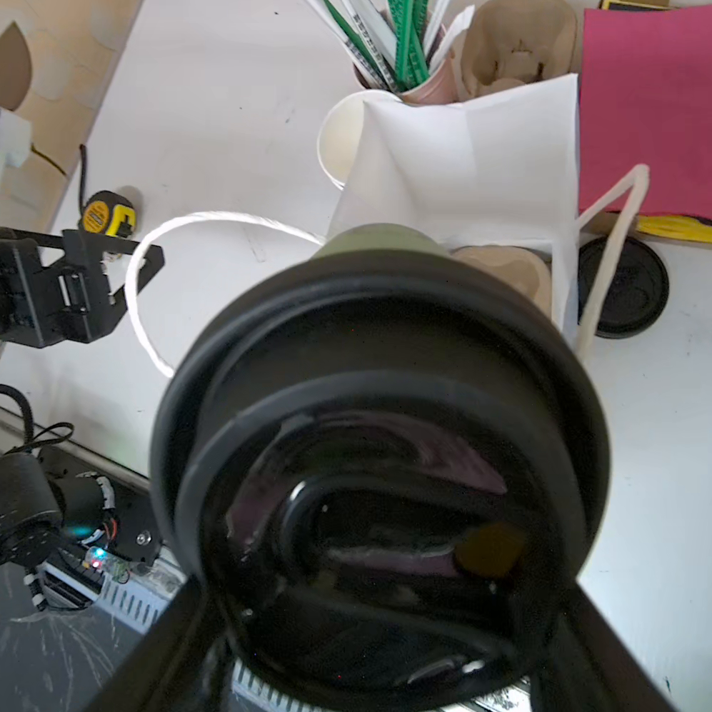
Lateral offset direction of the black plastic lid at (638, 295) relative to the TCP: left or right?
right

how far is the black plastic lid at (638, 295) in front of gripper along the direction its pointing
Use millimeters.
315

